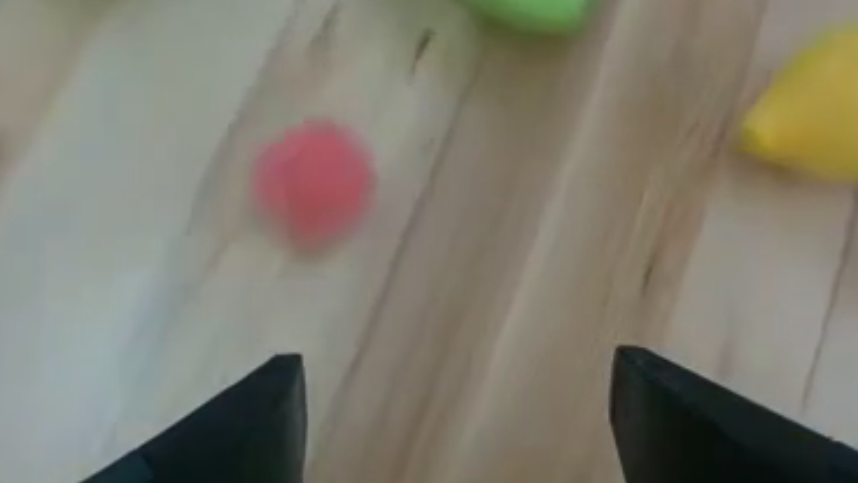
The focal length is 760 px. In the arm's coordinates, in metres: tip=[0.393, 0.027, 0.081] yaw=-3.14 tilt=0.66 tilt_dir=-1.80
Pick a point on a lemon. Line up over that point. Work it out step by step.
Lemon: pixel (856, 96)
Spot straight below the gripper: (368, 424)
Error right in the picture ~ 0.118 m
Error up in the picture ~ 0.080 m
Picture right, in the arm's axes = (cos(yaw), sin(yaw)) = (cos(-3.14), sin(-3.14)) = (-1.000, -0.002)
Picture up, in the arm's axes = (-sin(yaw), cos(yaw)) = (0.002, -1.000)
Move = error right * picture right + error up * picture up = 0.118 * (-1.000, -0.002) + 0.080 * (0.002, -1.000) = (-0.118, -0.080) m
Target = tip + move = (0.393, 0.027) + (-0.118, -0.080) = (0.275, -0.053) m
Length of the move = sqrt((-0.118)**2 + (-0.080)**2) = 0.143 m
Lined up already (within 0.02 m)? 0.143 >= 0.02, so no
